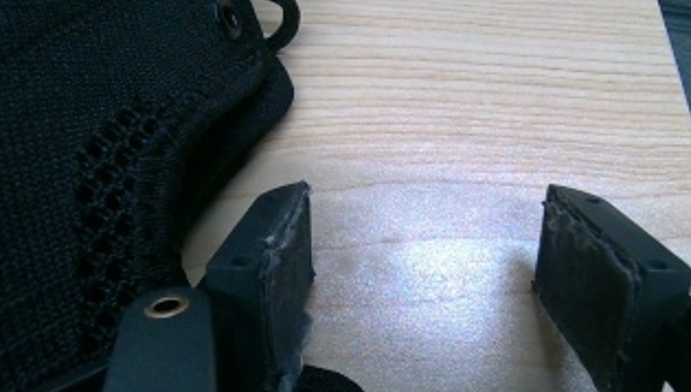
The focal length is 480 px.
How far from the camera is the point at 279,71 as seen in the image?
0.456 ft

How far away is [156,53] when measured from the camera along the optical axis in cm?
10.5

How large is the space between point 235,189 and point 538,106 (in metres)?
0.090

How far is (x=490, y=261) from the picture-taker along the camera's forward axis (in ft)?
0.381

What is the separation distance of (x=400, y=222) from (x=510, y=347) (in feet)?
0.131

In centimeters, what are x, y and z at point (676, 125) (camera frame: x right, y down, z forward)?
(9.7, -2.1, 13.2)

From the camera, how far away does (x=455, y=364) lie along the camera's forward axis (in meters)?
0.105

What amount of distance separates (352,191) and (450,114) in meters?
0.038

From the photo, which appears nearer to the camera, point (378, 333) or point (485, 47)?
point (378, 333)

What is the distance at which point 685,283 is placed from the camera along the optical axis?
0.063 m

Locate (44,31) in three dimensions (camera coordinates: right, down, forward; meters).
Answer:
(-0.052, -0.028, 0.087)

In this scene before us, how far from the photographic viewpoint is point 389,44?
0.151 metres

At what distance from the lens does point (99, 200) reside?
0.091 meters

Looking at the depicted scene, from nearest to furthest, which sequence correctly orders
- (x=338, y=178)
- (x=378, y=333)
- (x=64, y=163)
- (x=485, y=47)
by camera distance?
(x=64, y=163) < (x=378, y=333) < (x=338, y=178) < (x=485, y=47)

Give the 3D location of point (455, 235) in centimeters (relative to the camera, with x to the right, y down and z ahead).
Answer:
(2.8, 1.0, 12.0)

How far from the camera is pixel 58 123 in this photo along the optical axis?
0.088m

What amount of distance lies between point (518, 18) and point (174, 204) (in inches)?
4.84

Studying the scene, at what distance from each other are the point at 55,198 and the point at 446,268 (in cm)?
8.2

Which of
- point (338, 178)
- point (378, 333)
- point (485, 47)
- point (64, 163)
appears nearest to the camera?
point (64, 163)

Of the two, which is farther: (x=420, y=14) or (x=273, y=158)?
(x=420, y=14)

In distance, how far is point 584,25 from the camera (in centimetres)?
15.2

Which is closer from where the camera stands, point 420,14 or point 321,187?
point 321,187

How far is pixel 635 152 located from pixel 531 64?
41 millimetres
